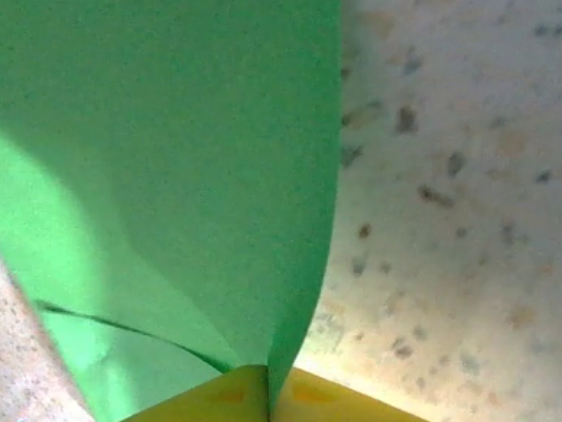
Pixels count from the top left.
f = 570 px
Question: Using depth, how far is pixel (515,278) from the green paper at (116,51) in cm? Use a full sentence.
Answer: The Euclidean distance from pixel (515,278) to the green paper at (116,51) measures 6.0 centimeters.

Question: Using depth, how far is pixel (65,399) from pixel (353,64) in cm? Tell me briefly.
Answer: The Euclidean distance from pixel (65,399) to pixel (353,64) measures 17.7 centimeters.

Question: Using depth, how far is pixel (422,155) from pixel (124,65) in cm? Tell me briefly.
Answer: The Euclidean distance from pixel (422,155) to pixel (124,65) measures 4.3 centimeters.

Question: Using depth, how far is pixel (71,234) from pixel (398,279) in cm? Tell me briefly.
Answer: The Euclidean distance from pixel (71,234) to pixel (398,279) measures 7.1 centimeters.

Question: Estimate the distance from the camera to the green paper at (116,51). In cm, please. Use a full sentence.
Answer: From where the picture was taken, the green paper at (116,51) is about 7.8 centimeters away.

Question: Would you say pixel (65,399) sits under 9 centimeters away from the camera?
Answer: Nope

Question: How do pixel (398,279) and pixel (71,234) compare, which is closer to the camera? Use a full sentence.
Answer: Measured from the camera, the closer of pixel (398,279) and pixel (71,234) is pixel (398,279).

